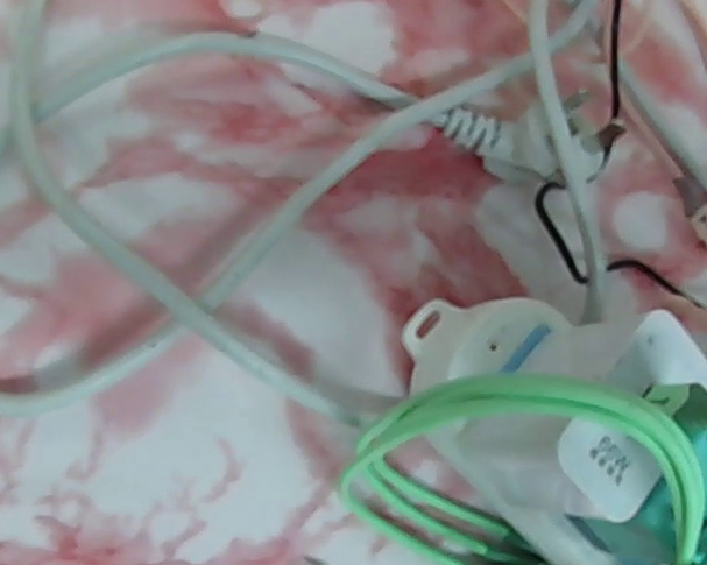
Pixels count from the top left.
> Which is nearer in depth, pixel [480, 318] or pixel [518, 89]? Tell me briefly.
Pixel [480, 318], I think.
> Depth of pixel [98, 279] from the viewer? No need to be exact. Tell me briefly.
The camera is 0.23 m from pixel [98, 279].
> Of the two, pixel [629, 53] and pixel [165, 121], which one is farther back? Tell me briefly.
The farther one is pixel [629, 53].
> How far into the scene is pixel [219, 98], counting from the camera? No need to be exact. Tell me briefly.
0.25 m or so.
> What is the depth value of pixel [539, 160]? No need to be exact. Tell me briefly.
Around 0.29 m.
